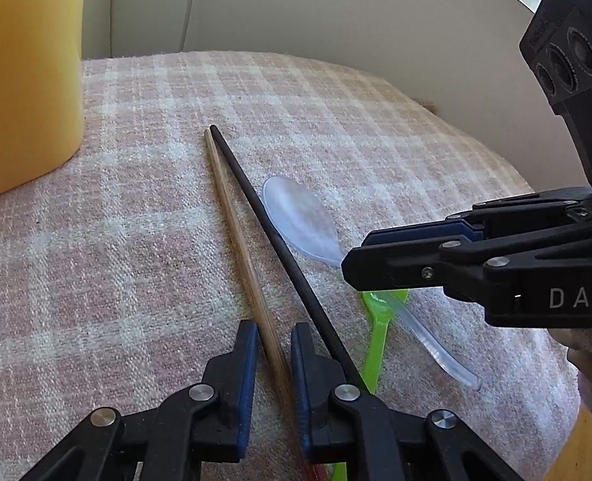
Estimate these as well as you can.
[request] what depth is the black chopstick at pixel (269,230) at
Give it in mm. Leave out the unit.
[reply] 149
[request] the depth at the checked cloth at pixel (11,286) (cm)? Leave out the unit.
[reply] 9.5
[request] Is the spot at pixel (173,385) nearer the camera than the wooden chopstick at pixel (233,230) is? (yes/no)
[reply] yes
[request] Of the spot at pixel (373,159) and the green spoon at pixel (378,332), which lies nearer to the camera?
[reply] green spoon at pixel (378,332)
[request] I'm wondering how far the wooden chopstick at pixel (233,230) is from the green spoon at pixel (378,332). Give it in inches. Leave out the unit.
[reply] 3.3
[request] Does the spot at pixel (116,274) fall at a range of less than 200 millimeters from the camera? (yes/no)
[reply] yes
